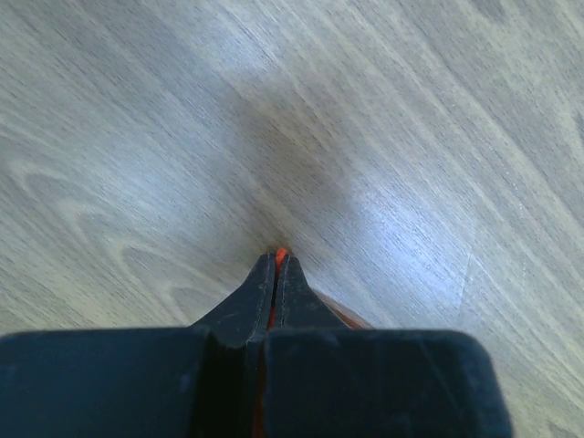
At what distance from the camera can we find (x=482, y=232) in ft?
0.493

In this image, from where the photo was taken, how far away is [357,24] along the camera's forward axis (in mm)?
124

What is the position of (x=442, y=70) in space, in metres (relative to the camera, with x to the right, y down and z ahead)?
(0.054, -0.056, 0.130)

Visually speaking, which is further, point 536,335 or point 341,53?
point 536,335

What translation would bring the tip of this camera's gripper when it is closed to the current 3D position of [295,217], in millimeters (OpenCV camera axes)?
(6, -19, -4)

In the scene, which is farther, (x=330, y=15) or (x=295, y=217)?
(x=295, y=217)

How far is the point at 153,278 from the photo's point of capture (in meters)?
0.151

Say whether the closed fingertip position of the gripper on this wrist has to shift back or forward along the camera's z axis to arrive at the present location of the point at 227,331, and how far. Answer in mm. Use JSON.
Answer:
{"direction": "back", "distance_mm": 76}

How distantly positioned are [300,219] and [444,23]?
8.8cm

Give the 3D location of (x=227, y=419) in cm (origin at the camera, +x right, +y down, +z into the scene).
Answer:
(-1.0, 2.9, 5.3)

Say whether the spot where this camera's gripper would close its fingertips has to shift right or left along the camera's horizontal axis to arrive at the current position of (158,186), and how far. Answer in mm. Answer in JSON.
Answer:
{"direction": "left", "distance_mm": 47}

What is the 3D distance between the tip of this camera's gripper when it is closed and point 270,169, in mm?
39

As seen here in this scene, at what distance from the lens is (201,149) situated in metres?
0.135

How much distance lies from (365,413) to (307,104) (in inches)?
4.67

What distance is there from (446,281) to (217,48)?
5.21 inches

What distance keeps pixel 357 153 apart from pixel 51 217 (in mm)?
124

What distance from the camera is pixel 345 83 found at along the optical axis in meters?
0.130

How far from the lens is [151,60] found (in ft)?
0.410

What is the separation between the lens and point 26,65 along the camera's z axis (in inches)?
4.88

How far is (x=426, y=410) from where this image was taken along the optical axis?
0.097 ft

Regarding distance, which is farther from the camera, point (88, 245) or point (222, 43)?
point (88, 245)

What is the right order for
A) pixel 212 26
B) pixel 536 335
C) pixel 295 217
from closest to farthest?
1. pixel 212 26
2. pixel 295 217
3. pixel 536 335

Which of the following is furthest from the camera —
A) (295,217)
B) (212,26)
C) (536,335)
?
(536,335)

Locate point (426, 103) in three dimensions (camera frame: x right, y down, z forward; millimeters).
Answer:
(50, -45, 133)

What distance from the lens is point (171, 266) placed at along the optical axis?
0.150 meters
